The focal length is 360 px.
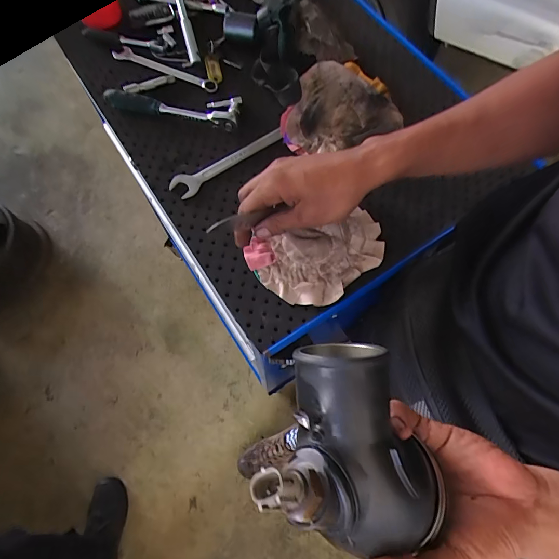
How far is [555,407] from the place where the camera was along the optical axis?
0.274 metres

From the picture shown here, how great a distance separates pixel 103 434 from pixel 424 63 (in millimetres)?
1428

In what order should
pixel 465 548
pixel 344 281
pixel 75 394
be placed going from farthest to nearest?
pixel 75 394 → pixel 344 281 → pixel 465 548

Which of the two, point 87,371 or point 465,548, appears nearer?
point 465,548

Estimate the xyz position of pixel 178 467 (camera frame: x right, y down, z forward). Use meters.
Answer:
(-0.345, 0.641, 1.221)

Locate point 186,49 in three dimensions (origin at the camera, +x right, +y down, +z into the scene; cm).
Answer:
(-13.9, -34.5, 53.7)

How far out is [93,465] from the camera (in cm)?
122.3

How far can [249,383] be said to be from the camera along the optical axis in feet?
4.175

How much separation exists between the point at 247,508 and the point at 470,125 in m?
1.283

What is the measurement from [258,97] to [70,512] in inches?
62.74

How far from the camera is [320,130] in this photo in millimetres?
500

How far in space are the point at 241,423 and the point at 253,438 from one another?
0.222 feet

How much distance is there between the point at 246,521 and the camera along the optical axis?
118.0 cm

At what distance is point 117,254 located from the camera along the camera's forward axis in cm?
149.9

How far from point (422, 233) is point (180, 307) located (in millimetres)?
1124

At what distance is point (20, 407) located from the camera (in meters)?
1.328

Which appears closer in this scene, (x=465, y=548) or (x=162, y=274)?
(x=465, y=548)

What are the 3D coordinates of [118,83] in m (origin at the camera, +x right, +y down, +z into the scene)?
(-0.240, -0.293, 0.534)

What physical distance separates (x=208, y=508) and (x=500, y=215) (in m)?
1.246

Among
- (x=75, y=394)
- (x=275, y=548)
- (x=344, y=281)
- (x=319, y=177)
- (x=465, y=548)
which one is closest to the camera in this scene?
(x=465, y=548)

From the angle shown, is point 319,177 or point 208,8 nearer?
point 319,177

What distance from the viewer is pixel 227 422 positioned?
1.277 m

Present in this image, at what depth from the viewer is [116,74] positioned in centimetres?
54.0
